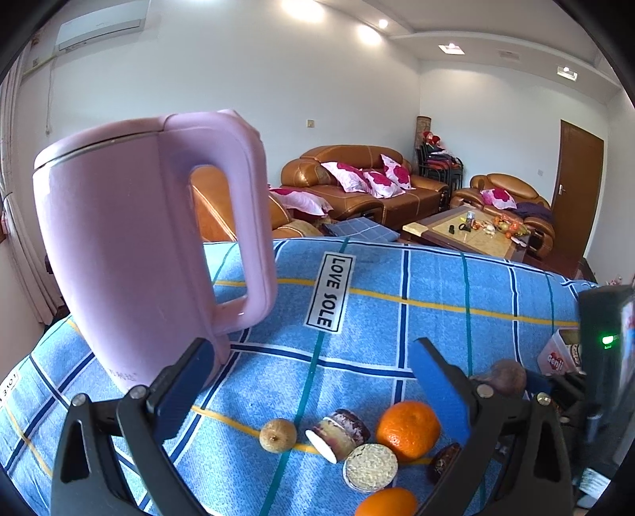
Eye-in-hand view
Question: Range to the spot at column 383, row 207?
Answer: It's 77.4in away.

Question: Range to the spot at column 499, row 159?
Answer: It's 103.9in away.

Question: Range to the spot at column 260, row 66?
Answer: It's 63.1in away.

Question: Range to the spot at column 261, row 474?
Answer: It's 4.7in away.

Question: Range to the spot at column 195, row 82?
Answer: It's 53.1in away.

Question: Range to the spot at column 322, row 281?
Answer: It's 10.1in away.

